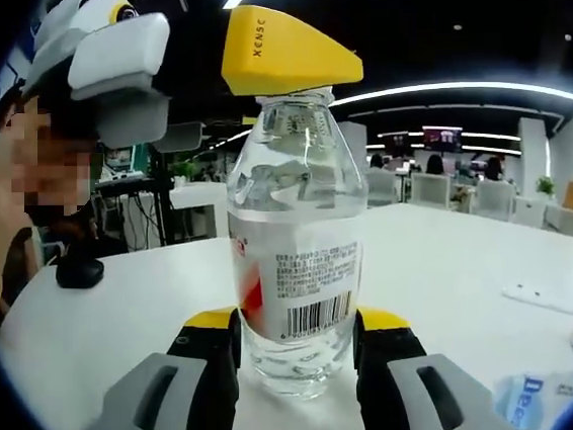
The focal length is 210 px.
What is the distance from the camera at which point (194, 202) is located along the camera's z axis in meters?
1.752

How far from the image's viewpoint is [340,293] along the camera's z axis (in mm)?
75

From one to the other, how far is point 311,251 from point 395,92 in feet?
13.453

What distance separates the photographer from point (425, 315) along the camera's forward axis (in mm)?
165

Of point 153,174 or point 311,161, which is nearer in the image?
point 311,161

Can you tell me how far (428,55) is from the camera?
185.8 cm

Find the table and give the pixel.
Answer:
(456, 262)

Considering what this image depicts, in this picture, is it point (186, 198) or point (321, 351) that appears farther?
point (186, 198)

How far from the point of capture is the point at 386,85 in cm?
302.7

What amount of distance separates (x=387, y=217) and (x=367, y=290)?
462mm

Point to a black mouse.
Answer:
(79, 272)

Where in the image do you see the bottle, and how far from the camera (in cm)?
[296,262], 6.8 cm

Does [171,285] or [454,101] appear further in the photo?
[454,101]

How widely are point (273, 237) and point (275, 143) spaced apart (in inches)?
1.24

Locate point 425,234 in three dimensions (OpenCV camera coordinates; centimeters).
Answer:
(33.0, 4.6, 43.3)

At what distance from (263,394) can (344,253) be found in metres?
0.112

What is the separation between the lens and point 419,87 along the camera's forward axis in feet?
8.521

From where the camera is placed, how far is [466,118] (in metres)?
3.042

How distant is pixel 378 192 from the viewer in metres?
2.512

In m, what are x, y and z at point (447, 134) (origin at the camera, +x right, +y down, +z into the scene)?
(2.126, -1.079, 2.102)
